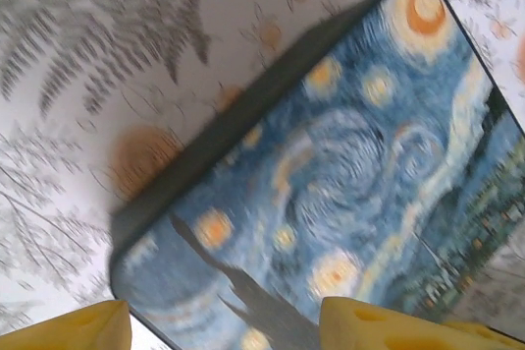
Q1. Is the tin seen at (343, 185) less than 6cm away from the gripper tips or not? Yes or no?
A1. No

